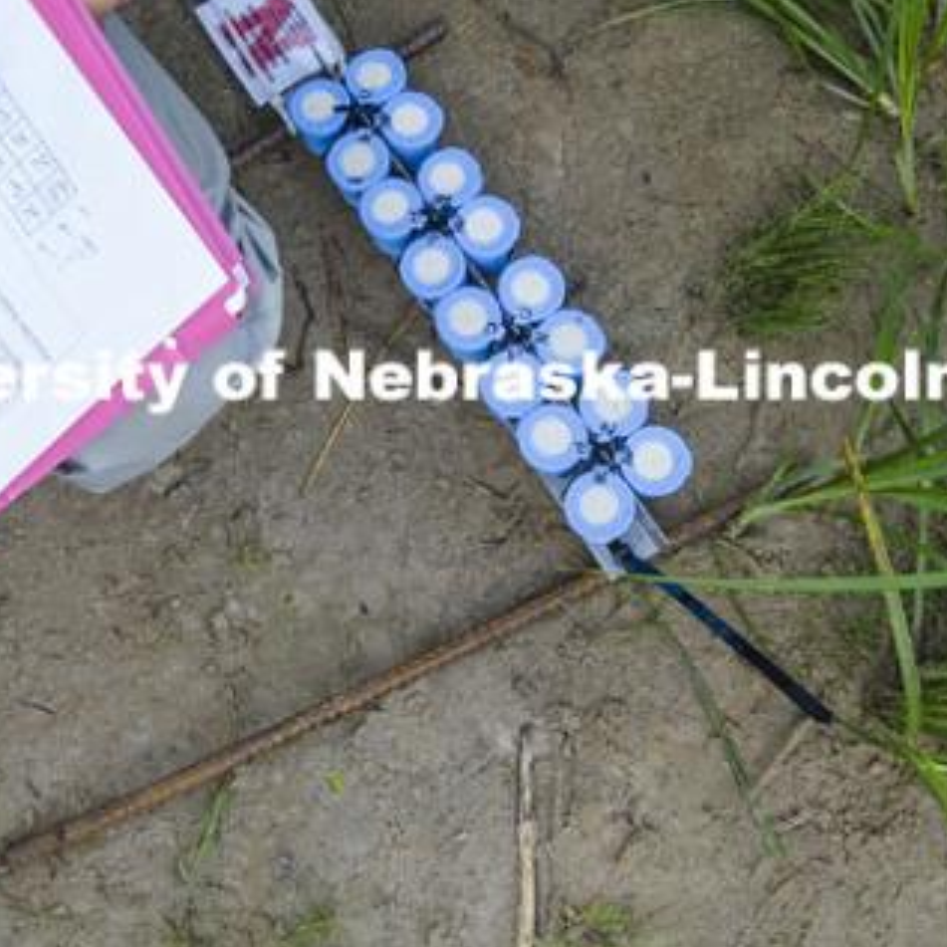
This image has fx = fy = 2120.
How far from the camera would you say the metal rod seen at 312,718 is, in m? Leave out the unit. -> 1.293
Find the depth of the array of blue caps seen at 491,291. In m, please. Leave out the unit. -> 1.291
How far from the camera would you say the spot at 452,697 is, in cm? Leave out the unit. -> 131.4
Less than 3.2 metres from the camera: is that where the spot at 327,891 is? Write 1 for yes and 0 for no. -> 1
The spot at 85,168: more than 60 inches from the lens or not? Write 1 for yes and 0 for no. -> 0
